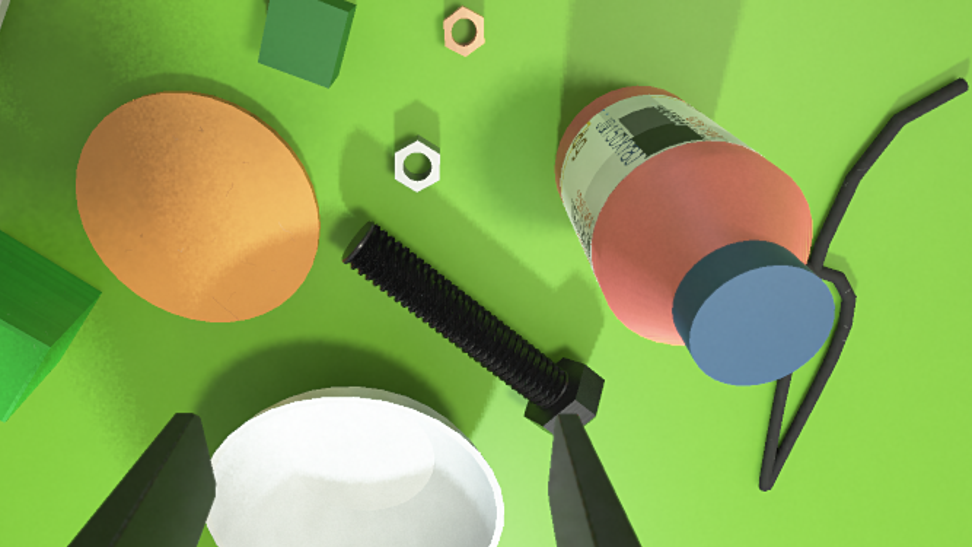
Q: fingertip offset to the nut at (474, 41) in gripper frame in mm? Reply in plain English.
20 mm to the right, 40 mm up and 158 mm forward in the gripper frame.
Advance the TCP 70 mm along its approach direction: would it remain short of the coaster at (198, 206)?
yes
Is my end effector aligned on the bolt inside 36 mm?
no
